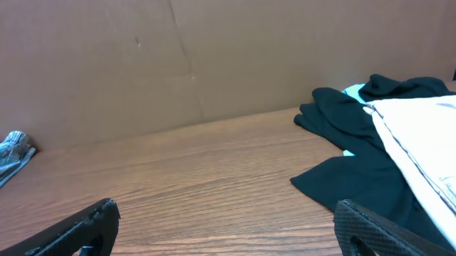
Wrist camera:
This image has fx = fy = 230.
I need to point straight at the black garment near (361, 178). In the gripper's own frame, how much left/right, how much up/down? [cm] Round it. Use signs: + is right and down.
[19, 13]

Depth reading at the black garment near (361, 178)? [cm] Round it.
32

